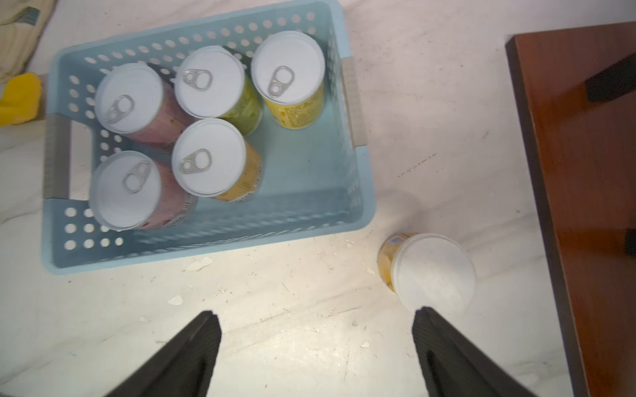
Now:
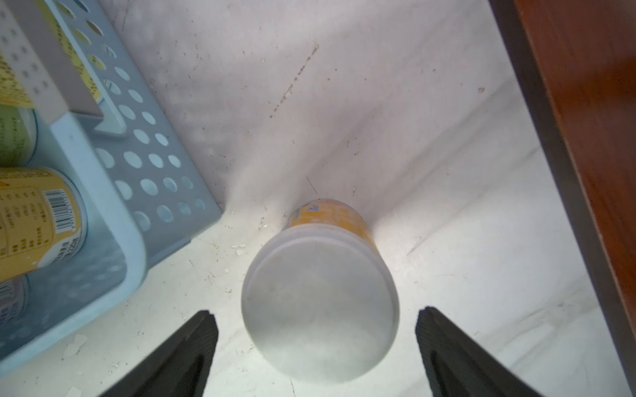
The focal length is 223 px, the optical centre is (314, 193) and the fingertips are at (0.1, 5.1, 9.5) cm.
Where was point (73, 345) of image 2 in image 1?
[199, 263]
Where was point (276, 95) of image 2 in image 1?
[405, 167]
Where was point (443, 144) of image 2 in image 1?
[491, 231]
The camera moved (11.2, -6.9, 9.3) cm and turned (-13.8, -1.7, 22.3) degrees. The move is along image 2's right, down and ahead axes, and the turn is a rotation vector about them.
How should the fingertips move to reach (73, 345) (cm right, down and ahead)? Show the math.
In image 1: (199, 263)
Lens distortion: small
Corrected for the turn = (199, 263) rotated by (13.8, 1.7, -22.3) degrees = (237, 242)
Parallax in x = 237 - 73 = 164 px
Pixels from centre = 237 - 314 = -77 px
Depth = (focal length * move right - pixels from centre * move ahead) / parallax = (223 * 11.2 - (-77) * 9.3) / 164 = (2497.6 - (-716.1)) / 164 = 3213.7 / 164 = 19.6 cm
Right of the camera ~ -21.2 cm
Down from the camera ~ 12.5 cm
From the fingertips = (right, down, depth) - fingertips = (-21.2, 12.5, 19.6) - (0.1, 5.1, 9.5) = (-21.3, 7.4, 10.1) cm
Between the fingers? no
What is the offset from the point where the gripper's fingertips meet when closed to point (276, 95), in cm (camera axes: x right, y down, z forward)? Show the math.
In image 1: (405, 167)
Lens distortion: small
Corrected for the turn = (405, 167) rotated by (13.8, 1.7, -22.3) degrees = (391, 72)
Parallax in x = 391 - 276 = 115 px
Pixels from centre = 391 - 314 = 77 px
Depth = (focal length * move right - pixels from centre * move ahead) / parallax = (223 * 11.2 - 77 * 9.3) / 115 = (2497.6 - 716.1) / 115 = 1781.5 / 115 = 15.5 cm
Right of the camera ~ -2.6 cm
Down from the camera ~ -6.4 cm
From the fingertips = (right, down, depth) - fingertips = (-2.6, -6.4, 15.5) - (0.1, 5.1, 9.5) = (-2.7, -11.5, 6.0) cm
Between the fingers? no
